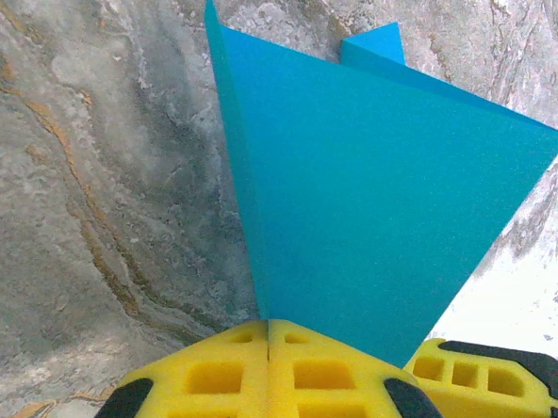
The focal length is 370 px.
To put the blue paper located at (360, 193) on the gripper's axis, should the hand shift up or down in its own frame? up
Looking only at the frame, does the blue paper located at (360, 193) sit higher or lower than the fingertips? higher
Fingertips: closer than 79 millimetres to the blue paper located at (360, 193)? yep
